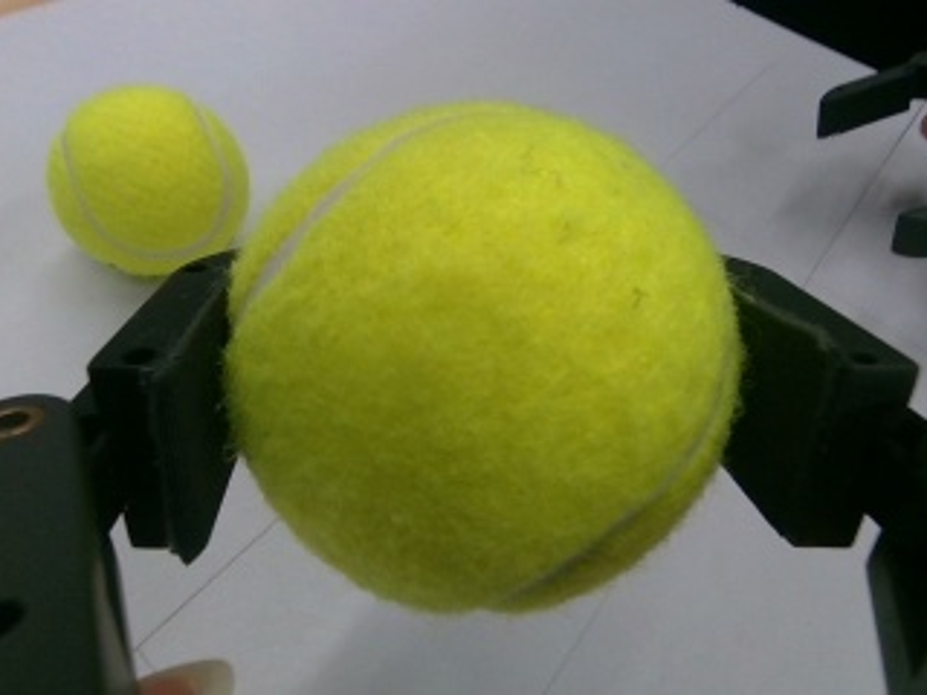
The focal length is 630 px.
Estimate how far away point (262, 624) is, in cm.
17.8
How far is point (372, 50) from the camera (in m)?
0.358
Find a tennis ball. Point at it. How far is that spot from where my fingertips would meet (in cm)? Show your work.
Where the fingertips would meet: at (453, 320), depth ≈ 10.8 cm
Tennis ball: at (482, 351), depth ≈ 7.1 cm
Forward = object depth - fingertip depth = 7.1 - 10.8 = -3.7 cm
Right of the fingertips ≈ 0.2 cm
Down from the fingertips ≈ 0.5 cm
Total distance = √(forward² + right² + down²) = √((-3.7)² + 0.2² + 0.5²) = 3.7 cm
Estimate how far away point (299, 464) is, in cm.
8.0
